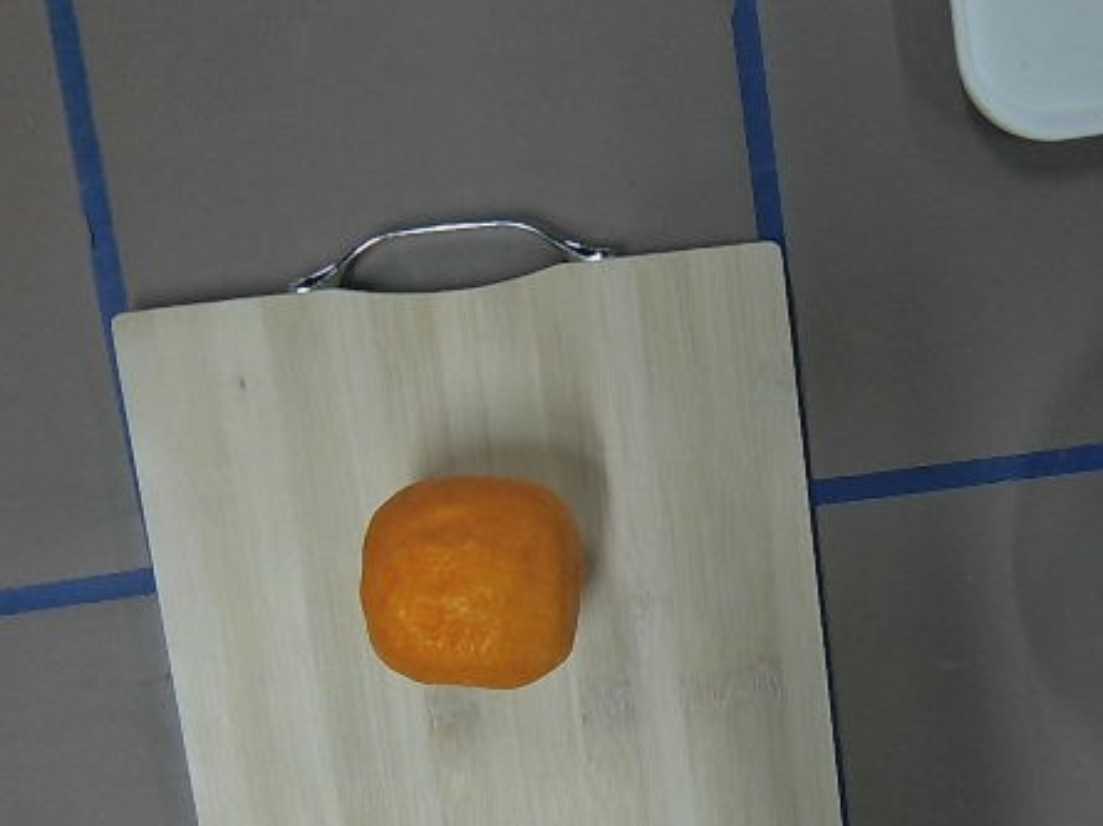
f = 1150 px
Is the orange seen at column 469, row 559 skinnier than 9 centimeters?
Answer:
Yes.
Starting at the bamboo cutting board seen at column 633, row 812 in the picture, would you move down or up to reach the orange seen at column 469, row 559?
Answer:
Up.
